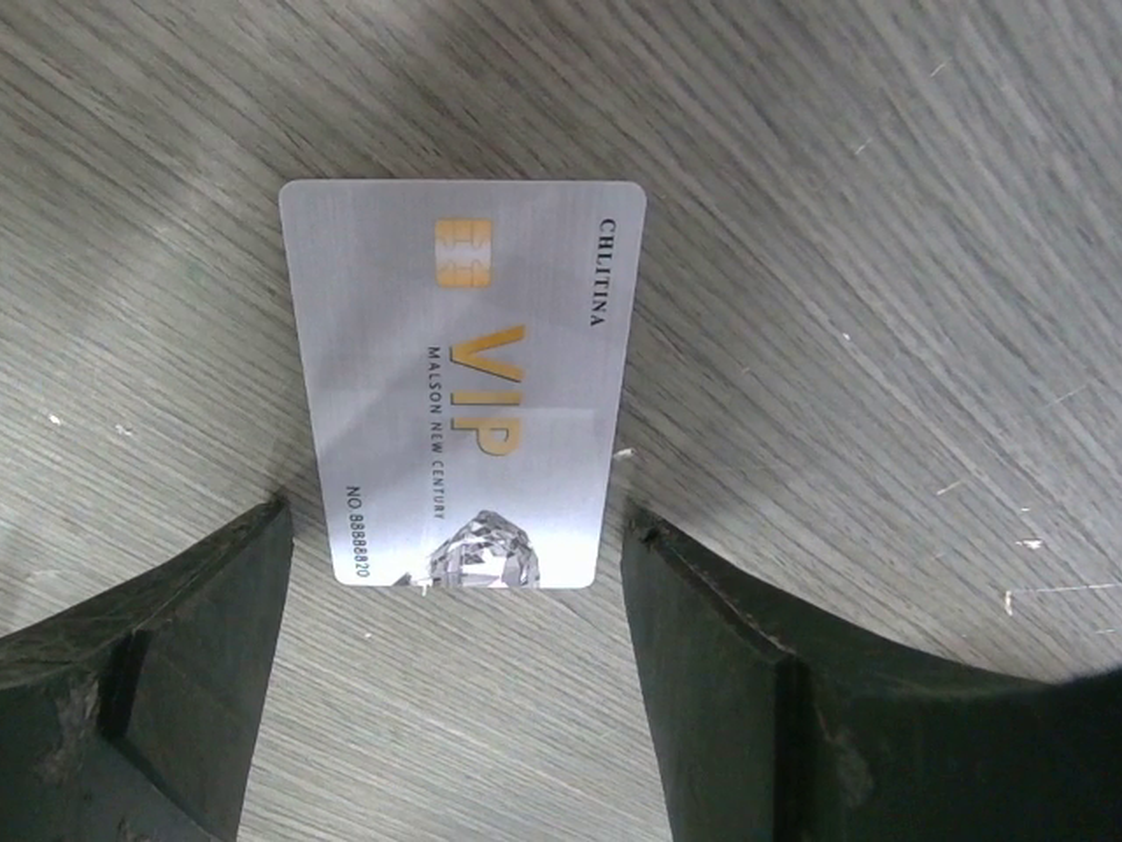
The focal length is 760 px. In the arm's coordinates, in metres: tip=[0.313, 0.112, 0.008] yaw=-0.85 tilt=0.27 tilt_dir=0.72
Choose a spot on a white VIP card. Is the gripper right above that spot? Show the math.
White VIP card: pixel (463, 279)
Spot straight below the gripper: (452, 522)
Gap right in the picture: about 0.002 m
Gap up in the picture: about 0.053 m
Picture right, in the arm's axes = (cos(yaw), sin(yaw)) = (cos(-0.85), sin(-0.85)) = (0.660, -0.751)
Picture up, in the arm's axes = (-sin(yaw), cos(yaw)) = (0.751, 0.660)
Move = gap right * picture right + gap up * picture up = 0.002 * (0.660, -0.751) + 0.053 * (0.751, 0.660) = (0.041, 0.033) m
Target = tip + move = (0.313, 0.112) + (0.041, 0.033) = (0.354, 0.145) m
Distance to move = sqrt(0.041^2 + 0.033^2) = 0.053 m
Lined up (within 0.02 m)? 0.053 >= 0.02, so no
